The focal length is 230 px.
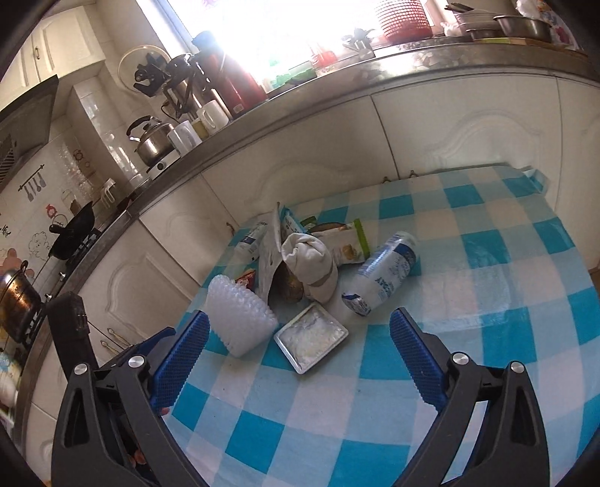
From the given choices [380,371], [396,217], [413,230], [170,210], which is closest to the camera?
[380,371]

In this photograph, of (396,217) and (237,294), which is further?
(396,217)

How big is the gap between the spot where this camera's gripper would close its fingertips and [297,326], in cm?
11.9

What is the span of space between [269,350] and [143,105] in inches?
51.52

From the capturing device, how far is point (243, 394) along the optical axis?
0.206 meters

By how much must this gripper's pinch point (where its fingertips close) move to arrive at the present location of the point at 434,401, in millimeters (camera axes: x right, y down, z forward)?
(45, 16, -73)

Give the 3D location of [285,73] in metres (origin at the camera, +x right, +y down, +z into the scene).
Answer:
(-0.065, -0.690, 0.719)

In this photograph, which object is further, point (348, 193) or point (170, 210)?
point (170, 210)

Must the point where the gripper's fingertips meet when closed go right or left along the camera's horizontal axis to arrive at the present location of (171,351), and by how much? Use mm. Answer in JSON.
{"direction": "left", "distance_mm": 51}

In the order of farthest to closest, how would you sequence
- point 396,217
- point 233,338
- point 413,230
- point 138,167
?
1. point 138,167
2. point 396,217
3. point 413,230
4. point 233,338

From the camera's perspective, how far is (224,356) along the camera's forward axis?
259 mm

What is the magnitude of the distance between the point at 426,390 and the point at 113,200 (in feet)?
4.137

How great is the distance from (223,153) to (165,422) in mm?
490

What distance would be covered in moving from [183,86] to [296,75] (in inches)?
17.10

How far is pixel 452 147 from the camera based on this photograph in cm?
30.9

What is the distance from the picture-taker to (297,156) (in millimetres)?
410

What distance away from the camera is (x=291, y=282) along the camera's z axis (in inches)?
10.06

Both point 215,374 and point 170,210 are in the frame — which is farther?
point 170,210

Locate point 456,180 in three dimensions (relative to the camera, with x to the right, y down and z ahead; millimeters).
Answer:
(253, -110, 304)

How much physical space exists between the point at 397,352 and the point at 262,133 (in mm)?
401

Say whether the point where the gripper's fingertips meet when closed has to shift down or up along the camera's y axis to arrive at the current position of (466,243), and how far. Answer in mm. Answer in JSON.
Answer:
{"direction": "up", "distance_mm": 42}

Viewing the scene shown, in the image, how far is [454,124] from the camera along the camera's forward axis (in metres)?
0.280

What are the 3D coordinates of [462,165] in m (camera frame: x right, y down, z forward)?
(0.289, -0.149, 0.323)

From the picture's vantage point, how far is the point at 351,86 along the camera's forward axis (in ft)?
0.906

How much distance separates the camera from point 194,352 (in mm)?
89

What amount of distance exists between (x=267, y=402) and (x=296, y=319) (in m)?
0.097

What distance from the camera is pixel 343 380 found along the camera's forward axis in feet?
0.590
